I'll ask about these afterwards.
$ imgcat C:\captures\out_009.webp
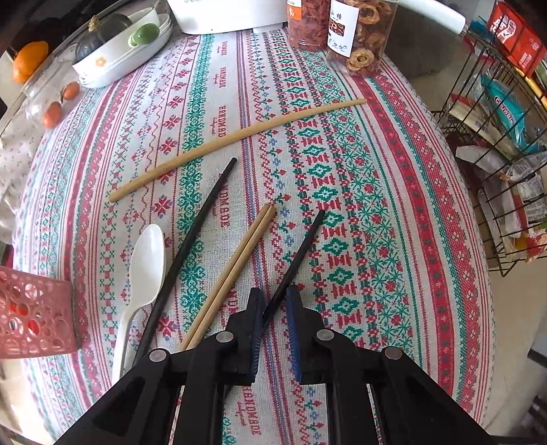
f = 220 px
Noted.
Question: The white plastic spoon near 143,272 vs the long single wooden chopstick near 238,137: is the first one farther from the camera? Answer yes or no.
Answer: No

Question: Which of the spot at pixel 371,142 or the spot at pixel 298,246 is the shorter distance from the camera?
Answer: spot at pixel 298,246

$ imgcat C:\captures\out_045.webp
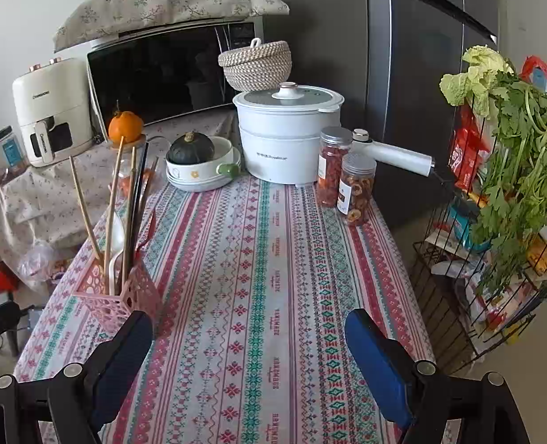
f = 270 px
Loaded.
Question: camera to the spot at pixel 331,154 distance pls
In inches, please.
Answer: 18.3

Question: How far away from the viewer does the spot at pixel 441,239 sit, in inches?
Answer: 19.6

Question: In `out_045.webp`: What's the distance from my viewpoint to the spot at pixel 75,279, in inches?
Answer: 15.3

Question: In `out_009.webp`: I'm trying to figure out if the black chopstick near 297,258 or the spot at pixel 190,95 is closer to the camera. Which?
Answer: black chopstick near 297,258

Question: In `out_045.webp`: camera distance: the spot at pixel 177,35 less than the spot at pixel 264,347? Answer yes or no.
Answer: No

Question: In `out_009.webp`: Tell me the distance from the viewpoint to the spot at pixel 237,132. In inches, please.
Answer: 6.3

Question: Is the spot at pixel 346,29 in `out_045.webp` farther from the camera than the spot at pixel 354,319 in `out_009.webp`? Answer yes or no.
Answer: Yes

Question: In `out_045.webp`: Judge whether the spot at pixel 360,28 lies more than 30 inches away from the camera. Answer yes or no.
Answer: No

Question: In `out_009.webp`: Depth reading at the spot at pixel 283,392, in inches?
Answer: 4.1

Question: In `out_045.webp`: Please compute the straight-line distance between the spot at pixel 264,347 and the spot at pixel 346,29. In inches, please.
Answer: 29.3

